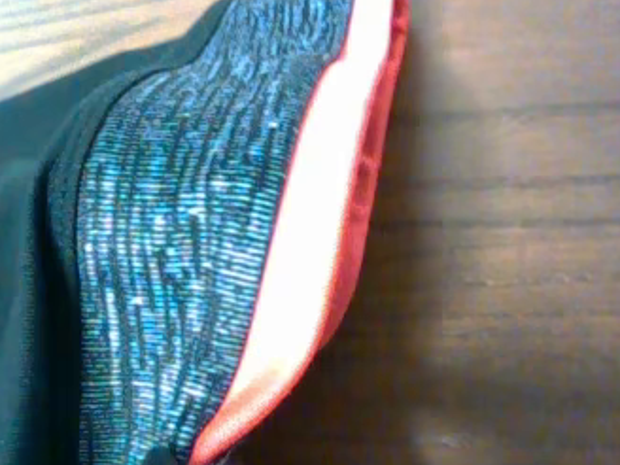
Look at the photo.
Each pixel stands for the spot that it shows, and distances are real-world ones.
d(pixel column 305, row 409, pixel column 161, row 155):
6.3 cm
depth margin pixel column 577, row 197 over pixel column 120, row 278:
2.2 cm
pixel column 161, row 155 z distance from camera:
12.6 cm
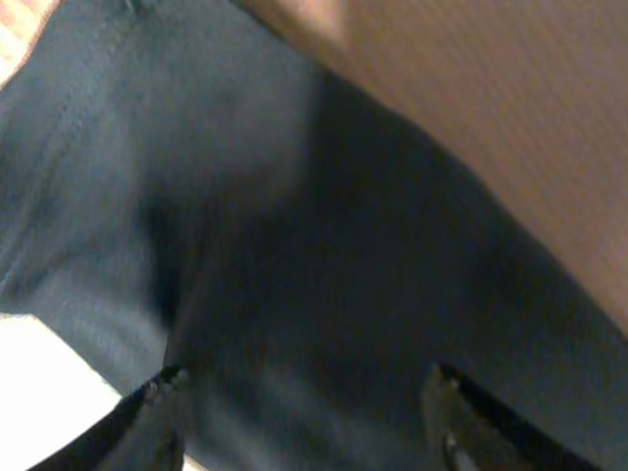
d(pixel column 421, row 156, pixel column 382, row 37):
2.9 cm
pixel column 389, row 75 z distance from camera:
10.1 cm
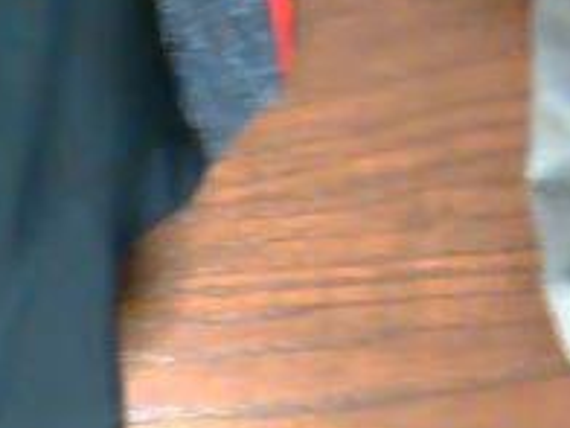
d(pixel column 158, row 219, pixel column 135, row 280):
2.3 cm
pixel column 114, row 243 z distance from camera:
24.3 cm
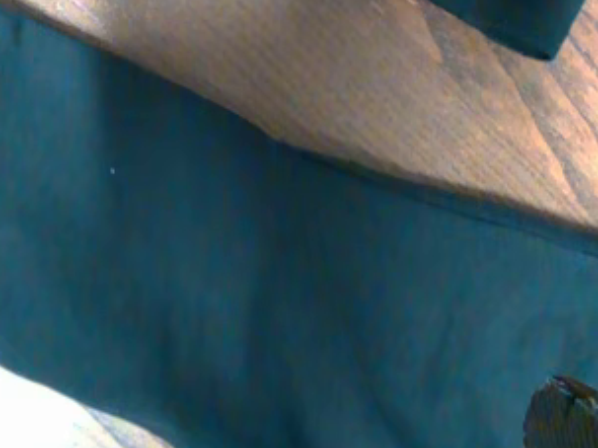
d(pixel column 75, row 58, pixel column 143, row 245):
6.6 cm
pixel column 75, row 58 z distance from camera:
19.8 cm
